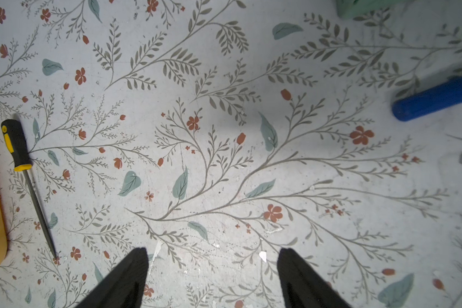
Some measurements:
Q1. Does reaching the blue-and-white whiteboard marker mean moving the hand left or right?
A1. Right.

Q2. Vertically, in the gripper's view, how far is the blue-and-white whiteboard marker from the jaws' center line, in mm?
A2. Up by 58 millimetres.

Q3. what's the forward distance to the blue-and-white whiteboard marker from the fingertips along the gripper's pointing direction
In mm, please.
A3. Approx. 64 millimetres.

